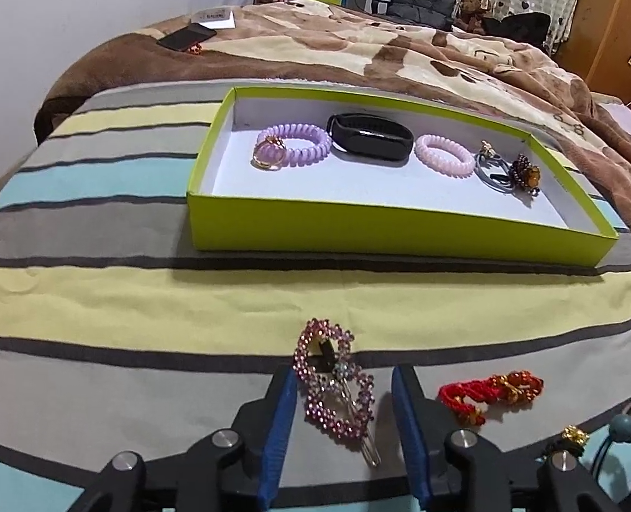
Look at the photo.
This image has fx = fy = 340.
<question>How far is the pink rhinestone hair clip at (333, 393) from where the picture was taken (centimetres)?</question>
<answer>11.9cm</answer>
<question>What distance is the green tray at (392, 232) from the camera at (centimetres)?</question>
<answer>15.9cm</answer>
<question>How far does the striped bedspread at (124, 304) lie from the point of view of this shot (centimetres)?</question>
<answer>13.7cm</answer>
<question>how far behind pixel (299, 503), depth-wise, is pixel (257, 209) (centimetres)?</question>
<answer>5.5cm</answer>
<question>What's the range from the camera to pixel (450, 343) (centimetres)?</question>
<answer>14.1cm</answer>
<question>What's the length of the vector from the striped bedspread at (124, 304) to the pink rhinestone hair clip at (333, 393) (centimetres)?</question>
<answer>9.9cm</answer>
